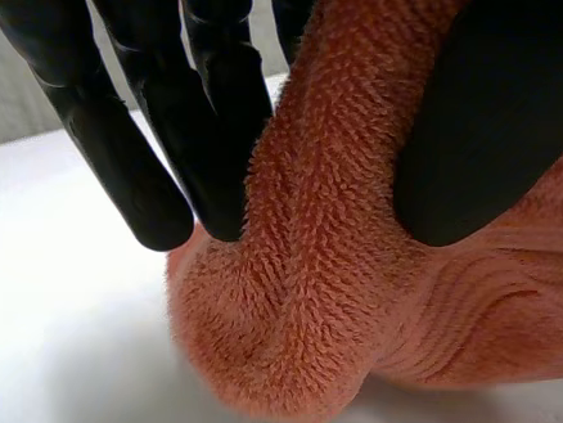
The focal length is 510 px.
<question>Camera-to-spot at x=104, y=230 range? Use a full sentence.</question>
<answer>The camera sees the spot at x=104, y=230 at a depth of 0.33 m.</answer>
<question>the spot at x=49, y=419 vs the spot at x=134, y=328, which is further away
Use a full sentence.</question>
<answer>Given the spot at x=49, y=419 and the spot at x=134, y=328, the farther one from the lens is the spot at x=134, y=328.</answer>
<question>is the spot at x=107, y=270 closer than 0.1 m to the camera</question>
<answer>no</answer>
<question>Depth estimate for the spot at x=94, y=271, please. Use a full sentence.</question>
<answer>From where the picture was taken, the spot at x=94, y=271 is about 0.28 m away.</answer>
